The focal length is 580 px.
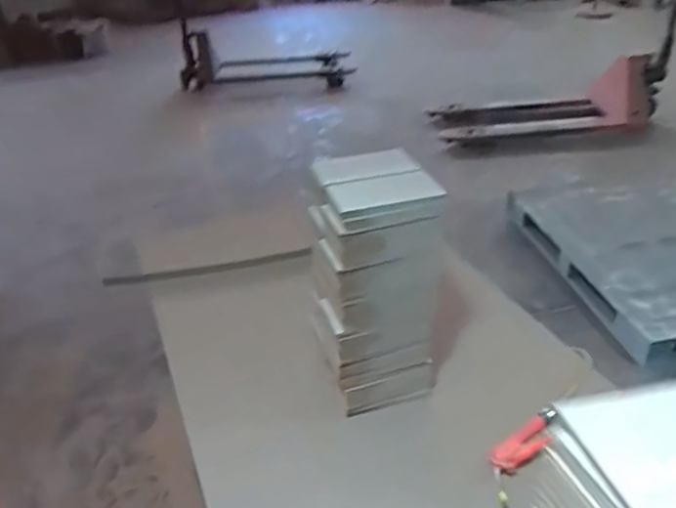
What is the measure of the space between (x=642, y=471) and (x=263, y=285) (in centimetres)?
114.1

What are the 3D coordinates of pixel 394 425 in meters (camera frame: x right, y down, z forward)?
(0.101, 0.307, 1.040)

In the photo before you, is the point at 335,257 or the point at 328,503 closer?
the point at 335,257

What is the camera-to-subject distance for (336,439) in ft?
3.337

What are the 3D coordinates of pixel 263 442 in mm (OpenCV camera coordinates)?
(-129, 325, 1003)

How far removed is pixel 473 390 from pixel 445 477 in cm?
15.9

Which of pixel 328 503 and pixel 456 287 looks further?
pixel 456 287

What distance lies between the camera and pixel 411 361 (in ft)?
3.239

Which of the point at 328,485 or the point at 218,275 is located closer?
the point at 328,485

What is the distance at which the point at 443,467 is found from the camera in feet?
3.307

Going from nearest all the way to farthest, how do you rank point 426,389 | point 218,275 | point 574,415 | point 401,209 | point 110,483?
point 574,415
point 401,209
point 426,389
point 218,275
point 110,483

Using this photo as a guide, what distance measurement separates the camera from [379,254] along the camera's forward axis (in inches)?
33.89

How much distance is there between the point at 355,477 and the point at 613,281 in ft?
5.891

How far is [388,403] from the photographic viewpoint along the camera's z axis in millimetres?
1041

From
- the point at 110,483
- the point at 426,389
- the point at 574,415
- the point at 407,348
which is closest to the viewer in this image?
the point at 574,415

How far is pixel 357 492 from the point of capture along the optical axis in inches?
40.30

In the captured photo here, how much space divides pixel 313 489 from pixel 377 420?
0.545 ft

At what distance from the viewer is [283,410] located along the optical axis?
3.252ft

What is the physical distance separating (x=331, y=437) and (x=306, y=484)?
9.7 centimetres

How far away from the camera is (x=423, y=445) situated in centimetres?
102.1

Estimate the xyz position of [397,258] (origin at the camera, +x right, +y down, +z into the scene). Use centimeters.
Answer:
(8.9, 0.7, 87.5)

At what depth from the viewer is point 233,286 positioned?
1.490m

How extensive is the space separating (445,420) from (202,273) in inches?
28.59
